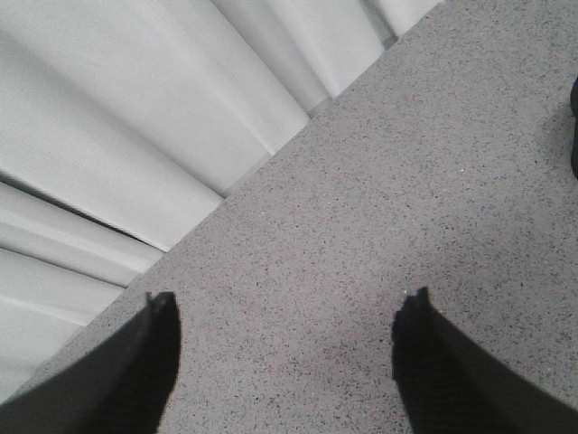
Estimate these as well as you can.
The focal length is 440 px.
Looking at this photo, what's the depth of point 78,212?
Answer:
around 19.6 inches
Determine the distance from point 240,394 to point 285,190.
Answer:
around 9.2 inches
Which would the camera see as farther away: point 285,190 or point 504,146?
Answer:
point 285,190
